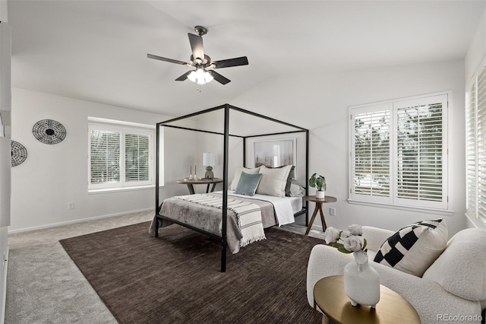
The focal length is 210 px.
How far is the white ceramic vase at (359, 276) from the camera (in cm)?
101.1
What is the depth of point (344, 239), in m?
1.10
